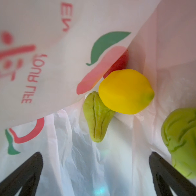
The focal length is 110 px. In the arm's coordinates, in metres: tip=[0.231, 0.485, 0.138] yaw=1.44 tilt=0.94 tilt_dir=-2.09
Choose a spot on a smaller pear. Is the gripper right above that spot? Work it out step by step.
Smaller pear: pixel (96, 117)
Where the gripper would land: (155, 122)
Gap right in the image: about -0.082 m
Gap up in the image: about -0.005 m (measured parallel to the ground, though from here the point appears above the landing spot)
Image right, in the arm's axes = (cos(yaw), sin(yaw)) = (cos(1.44), sin(1.44)) = (0.130, 0.991)
Image up, in the arm's axes = (-sin(yaw), cos(yaw)) = (-0.991, 0.130)
Move = gap right * image right + gap up * image up = -0.082 * (0.130, 0.991) + (-0.005) * (-0.991, 0.130) = (-0.006, -0.082) m
Target = tip + move = (0.231, 0.485) + (-0.006, -0.082) = (0.225, 0.403) m
Length of the move = sqrt((-0.006)^2 + (-0.082)^2) = 0.082 m
Lined up (within 0.02 m)? 0.082 >= 0.02, so no
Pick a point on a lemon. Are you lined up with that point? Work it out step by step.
Lemon: pixel (125, 91)
Where the gripper would land: (155, 122)
Gap right in the image: about -0.019 m
Gap up in the image: about 0.046 m
Image right, in the arm's axes = (cos(yaw), sin(yaw)) = (cos(1.44), sin(1.44)) = (0.130, 0.991)
Image up, in the arm's axes = (-sin(yaw), cos(yaw)) = (-0.991, 0.130)
Move = gap right * image right + gap up * image up = -0.019 * (0.130, 0.991) + 0.046 * (-0.991, 0.130) = (-0.048, -0.013) m
Target = tip + move = (0.231, 0.485) + (-0.048, -0.013) = (0.183, 0.472) m
Length of the move = sqrt((-0.048)^2 + (-0.013)^2) = 0.050 m
Lined up (within 0.02 m)? 0.050 >= 0.02, so no
